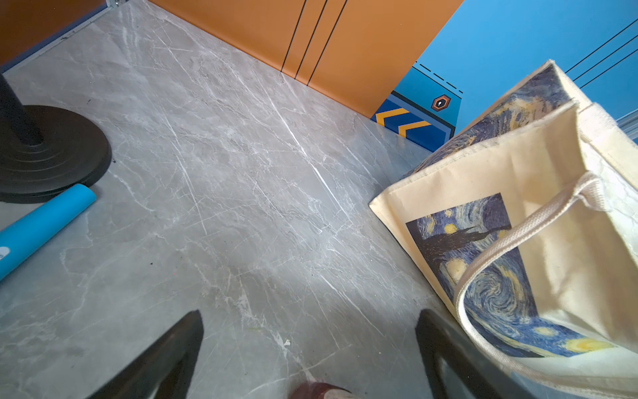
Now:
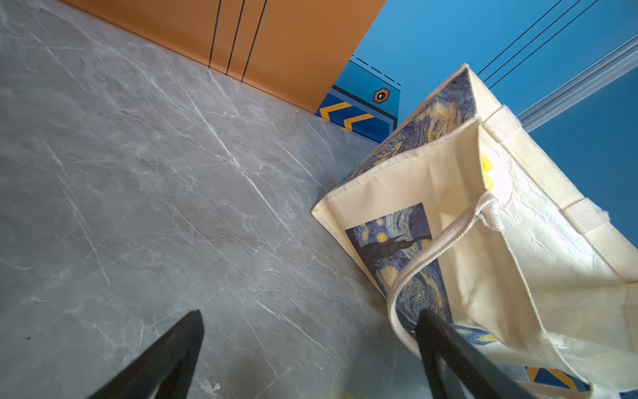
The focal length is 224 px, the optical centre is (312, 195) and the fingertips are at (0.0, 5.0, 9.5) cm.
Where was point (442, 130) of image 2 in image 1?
[528, 120]
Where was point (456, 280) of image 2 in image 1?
[544, 268]
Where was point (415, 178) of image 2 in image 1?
[493, 168]
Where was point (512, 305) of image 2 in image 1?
[619, 294]
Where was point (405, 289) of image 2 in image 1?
[475, 283]
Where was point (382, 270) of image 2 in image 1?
[449, 263]
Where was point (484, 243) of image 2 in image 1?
[581, 229]
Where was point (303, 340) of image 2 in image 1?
[363, 322]
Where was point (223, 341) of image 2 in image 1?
[292, 304]
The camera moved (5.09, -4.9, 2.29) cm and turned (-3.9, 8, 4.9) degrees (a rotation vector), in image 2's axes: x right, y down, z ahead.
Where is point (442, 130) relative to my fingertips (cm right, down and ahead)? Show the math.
In image 1: (528, 120)
Lens distortion: small
With the camera's turn undone = (528, 120) rotated by (3.9, -8, -4.9) degrees = (472, 97)
Disparity in y = 97 − 130 = -33 px
Pixels from centre = 97 − 195 = -98 px
Depth = (focal length × move down − pixels from centre × move ahead) / disparity = (224 × (-4.9) − (-98) × 2.29) / (-33) = (-1097.6 − (-224.42)) / (-33) = -873.18 / (-33) = 26.5 cm
Right of the camera ≈ 15.5 cm
Down from the camera ≈ -7.2 cm
From the fingertips = (right, down, depth) − fingertips = (15.5, -7.2, 26.5) − (0.0, 5.0, 9.5) = (15.5, -12.2, 17.0) cm
Is that point where the fingertips would close? no
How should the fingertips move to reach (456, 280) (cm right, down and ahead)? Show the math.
In image 1: (544, 268)
Lens distortion: small
With the camera's turn undone = (544, 268) rotated by (3.9, -8, -4.9) degrees = (488, 228)
Disparity in y = 228 − 280 = -52 px
Pixels from centre = 228 − 195 = 33 px
Depth = (focal length × move down − pixels from centre × move ahead) / disparity = (224 × (-4.9) − 33 × 2.29) / (-52) = (-1097.6 − 75.57) / (-52) = -1173.17 / (-52) = 22.6 cm
Right of the camera ≈ 14.6 cm
Down from the camera ≈ 8.0 cm
From the fingertips = (right, down, depth) − fingertips = (14.6, 8.0, 22.6) − (0.0, 5.0, 9.5) = (14.6, 3.0, 13.1) cm
Is that point where the fingertips would close? no
